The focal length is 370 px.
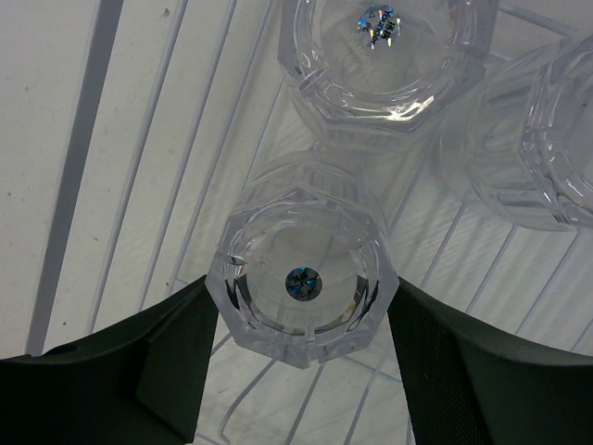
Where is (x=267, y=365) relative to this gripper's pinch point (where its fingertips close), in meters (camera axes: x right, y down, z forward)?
(-0.025, 0.082, 0.115)

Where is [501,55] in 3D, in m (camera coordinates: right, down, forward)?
(0.109, -0.095, 0.198)

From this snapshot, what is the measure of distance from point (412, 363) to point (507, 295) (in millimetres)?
148

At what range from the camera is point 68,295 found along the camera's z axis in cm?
27.8

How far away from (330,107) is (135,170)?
181 mm

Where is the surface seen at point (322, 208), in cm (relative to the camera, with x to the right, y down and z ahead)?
(0.6, -0.7, 12.0)

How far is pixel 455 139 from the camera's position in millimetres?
211

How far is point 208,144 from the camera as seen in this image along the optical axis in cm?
23.5

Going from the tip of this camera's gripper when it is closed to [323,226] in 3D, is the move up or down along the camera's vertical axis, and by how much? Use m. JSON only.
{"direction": "up", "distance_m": 0.018}

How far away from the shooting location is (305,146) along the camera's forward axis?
22.6cm

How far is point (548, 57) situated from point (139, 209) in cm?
24.0

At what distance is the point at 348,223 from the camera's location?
0.12 metres

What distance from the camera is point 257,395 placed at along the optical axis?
0.889 feet

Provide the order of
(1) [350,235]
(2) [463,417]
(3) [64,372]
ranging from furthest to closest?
(1) [350,235]
(2) [463,417]
(3) [64,372]

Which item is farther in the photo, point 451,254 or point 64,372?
point 451,254

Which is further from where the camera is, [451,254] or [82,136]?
[82,136]

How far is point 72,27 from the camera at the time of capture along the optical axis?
9.12 inches

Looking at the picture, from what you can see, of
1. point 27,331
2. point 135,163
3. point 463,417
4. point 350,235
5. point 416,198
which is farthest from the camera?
point 27,331

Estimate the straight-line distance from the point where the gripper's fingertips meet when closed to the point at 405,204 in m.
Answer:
0.10

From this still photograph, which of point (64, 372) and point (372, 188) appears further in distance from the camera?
point (372, 188)

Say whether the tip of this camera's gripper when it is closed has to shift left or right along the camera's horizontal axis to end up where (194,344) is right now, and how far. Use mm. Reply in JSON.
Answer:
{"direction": "left", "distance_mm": 33}

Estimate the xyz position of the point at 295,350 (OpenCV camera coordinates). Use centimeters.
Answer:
(-0.3, 4.5, 13.3)

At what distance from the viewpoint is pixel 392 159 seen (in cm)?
21.9

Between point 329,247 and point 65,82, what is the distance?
22.9 centimetres

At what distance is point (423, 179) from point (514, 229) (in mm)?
62

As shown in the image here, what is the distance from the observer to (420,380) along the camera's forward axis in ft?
0.34

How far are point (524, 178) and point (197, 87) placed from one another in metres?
0.19
